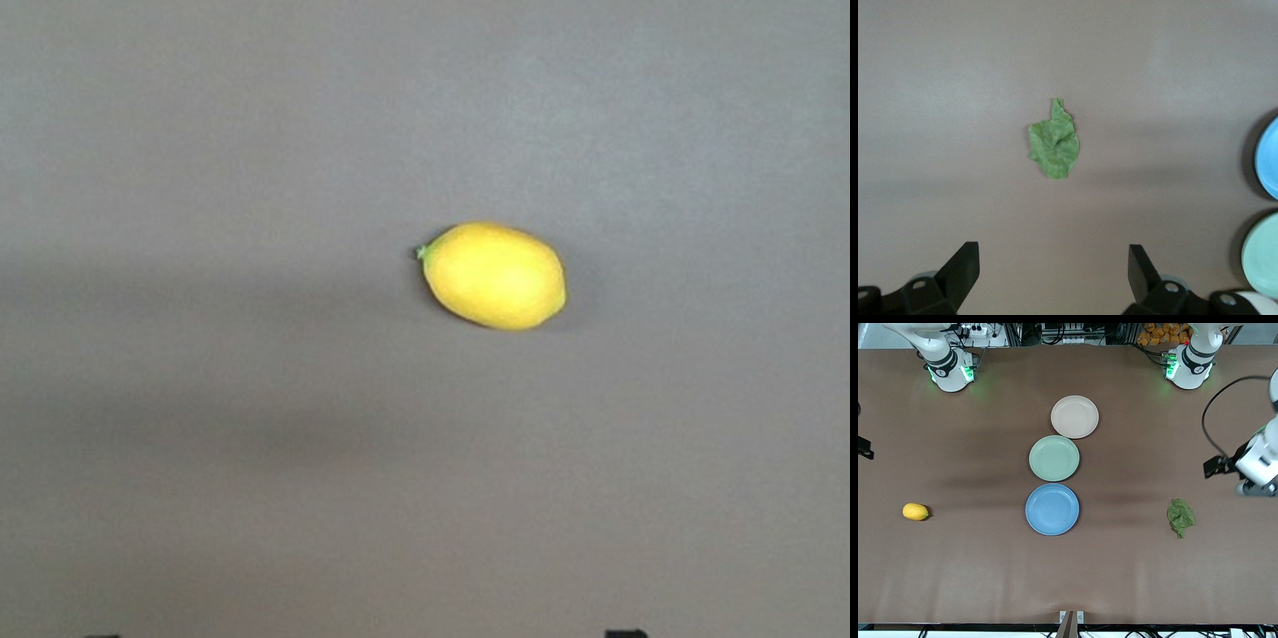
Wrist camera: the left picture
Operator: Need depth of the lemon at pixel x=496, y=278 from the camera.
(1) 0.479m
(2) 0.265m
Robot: 1
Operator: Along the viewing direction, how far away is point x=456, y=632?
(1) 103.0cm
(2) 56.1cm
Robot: 2
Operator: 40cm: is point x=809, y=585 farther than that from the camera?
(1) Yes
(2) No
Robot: 1
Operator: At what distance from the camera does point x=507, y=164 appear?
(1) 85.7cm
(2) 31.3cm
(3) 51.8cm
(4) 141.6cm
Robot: 3
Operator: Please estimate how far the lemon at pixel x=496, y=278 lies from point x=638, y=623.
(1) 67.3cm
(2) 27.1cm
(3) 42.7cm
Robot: 2
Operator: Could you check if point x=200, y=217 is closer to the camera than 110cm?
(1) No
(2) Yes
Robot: 2
